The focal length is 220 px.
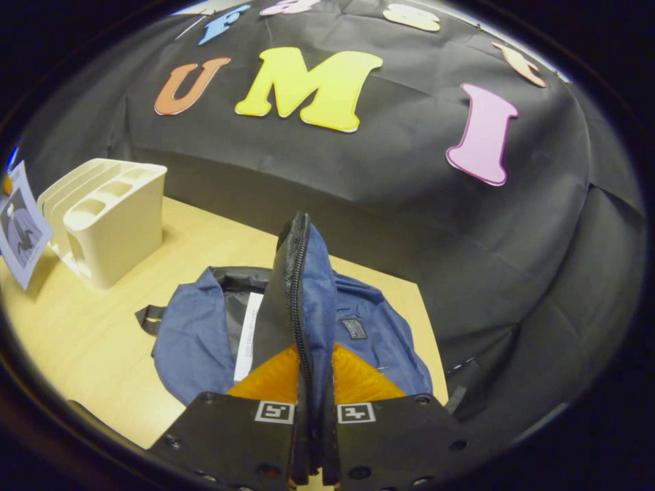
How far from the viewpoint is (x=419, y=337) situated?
0.43 m

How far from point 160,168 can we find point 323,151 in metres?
0.38

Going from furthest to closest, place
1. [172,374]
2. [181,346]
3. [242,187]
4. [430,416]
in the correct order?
1. [242,187]
2. [181,346]
3. [172,374]
4. [430,416]

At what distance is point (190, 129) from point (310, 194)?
481 millimetres

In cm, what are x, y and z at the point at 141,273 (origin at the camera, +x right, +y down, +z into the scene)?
(-36.4, 5.1, 32.5)

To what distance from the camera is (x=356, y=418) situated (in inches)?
2.12

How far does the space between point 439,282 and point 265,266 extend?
0.47 m

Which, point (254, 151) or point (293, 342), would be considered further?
point (254, 151)

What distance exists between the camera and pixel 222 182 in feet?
1.97

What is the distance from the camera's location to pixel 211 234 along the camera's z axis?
0.54m

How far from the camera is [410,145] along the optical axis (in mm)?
455

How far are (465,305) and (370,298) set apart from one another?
380 mm

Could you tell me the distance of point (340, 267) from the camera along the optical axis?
59.5 cm

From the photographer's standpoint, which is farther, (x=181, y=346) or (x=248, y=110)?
(x=248, y=110)

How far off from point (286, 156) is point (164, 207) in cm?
44.1

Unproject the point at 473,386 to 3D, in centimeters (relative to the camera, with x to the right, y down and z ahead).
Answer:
(53.3, 53.3, 50.1)

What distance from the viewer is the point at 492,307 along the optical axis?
52.5 cm

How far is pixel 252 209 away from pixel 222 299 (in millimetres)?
375

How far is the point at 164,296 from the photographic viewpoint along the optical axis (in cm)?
30.9

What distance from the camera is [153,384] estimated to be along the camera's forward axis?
16.3cm

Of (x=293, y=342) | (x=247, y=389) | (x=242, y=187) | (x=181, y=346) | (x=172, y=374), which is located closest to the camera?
(x=247, y=389)

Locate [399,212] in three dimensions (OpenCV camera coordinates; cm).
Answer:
(17.7, -9.5, 52.8)
